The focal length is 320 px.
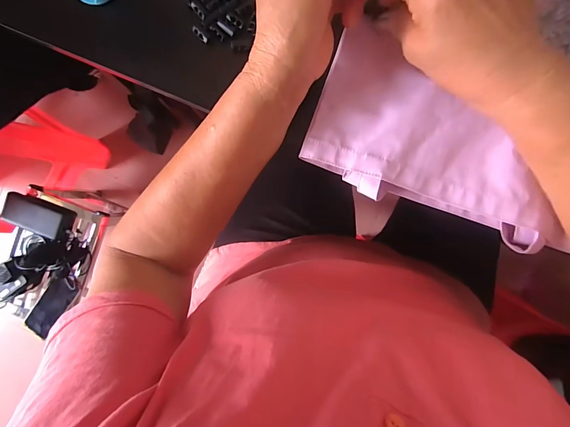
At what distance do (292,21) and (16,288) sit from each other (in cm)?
83.5

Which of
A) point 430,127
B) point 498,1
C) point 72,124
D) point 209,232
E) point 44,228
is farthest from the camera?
point 72,124

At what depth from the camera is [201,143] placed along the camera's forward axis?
0.263 metres

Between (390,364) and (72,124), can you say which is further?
(72,124)

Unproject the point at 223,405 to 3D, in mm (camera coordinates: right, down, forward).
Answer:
(-35, 105, 176)

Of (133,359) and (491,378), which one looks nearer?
(133,359)

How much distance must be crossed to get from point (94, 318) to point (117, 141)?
3.139 feet

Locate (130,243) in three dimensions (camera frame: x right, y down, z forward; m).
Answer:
(-0.142, 0.027, 0.283)

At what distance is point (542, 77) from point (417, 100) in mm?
81

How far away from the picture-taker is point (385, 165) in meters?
0.278

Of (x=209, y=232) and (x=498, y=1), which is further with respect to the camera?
(x=209, y=232)

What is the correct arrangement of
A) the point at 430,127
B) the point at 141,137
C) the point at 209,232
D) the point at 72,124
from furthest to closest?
the point at 72,124, the point at 141,137, the point at 209,232, the point at 430,127

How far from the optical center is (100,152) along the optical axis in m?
1.005

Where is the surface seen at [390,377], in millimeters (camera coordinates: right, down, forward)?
(65, 105, 216)

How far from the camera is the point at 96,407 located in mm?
166

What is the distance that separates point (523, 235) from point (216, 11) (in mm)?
325

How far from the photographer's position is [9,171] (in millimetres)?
1111

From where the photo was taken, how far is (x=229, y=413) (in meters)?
0.172

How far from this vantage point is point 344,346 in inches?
8.87

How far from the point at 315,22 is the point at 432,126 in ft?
0.428

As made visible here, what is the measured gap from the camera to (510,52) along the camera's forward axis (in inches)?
8.56

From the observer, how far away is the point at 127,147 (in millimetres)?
1039

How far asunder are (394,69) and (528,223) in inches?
6.53
